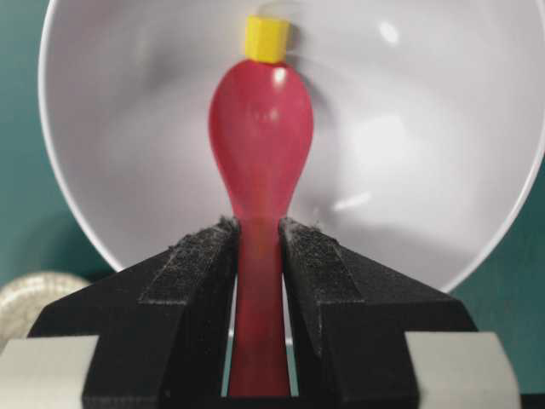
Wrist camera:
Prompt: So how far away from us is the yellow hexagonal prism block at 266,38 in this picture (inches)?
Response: Estimated at 7.7 in.

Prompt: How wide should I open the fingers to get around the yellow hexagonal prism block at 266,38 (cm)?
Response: About 1.5 cm, judging by the image.

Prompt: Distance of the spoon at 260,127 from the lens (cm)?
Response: Its depth is about 18.6 cm.

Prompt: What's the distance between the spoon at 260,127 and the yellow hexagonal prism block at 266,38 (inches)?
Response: Roughly 1.3 in in a straight line.

